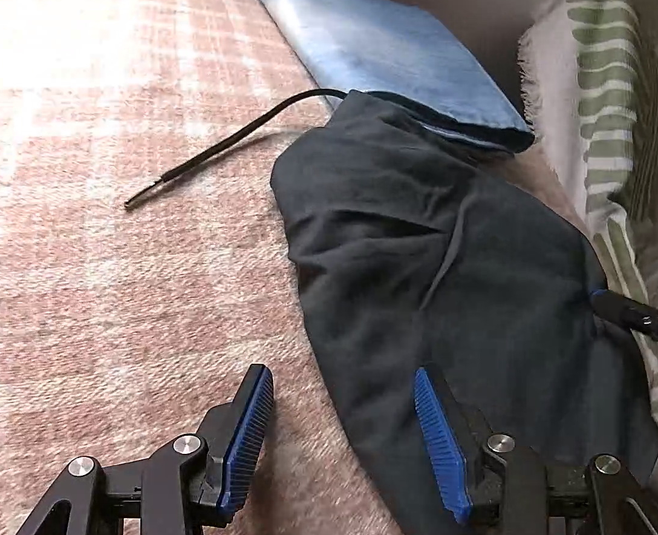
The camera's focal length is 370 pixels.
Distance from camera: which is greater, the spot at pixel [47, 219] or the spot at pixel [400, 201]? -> The spot at pixel [400, 201] is more distant.
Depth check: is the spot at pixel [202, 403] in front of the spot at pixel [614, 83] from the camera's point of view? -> Yes
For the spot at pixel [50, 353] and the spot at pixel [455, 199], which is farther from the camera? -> the spot at pixel [455, 199]
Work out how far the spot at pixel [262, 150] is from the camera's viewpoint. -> Maybe 7.0 inches.
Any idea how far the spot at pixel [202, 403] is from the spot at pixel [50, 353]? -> The distance is about 2.1 inches.
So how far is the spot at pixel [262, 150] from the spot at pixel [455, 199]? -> Just about 4.1 inches.
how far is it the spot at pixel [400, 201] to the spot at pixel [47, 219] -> approx 6.0 inches
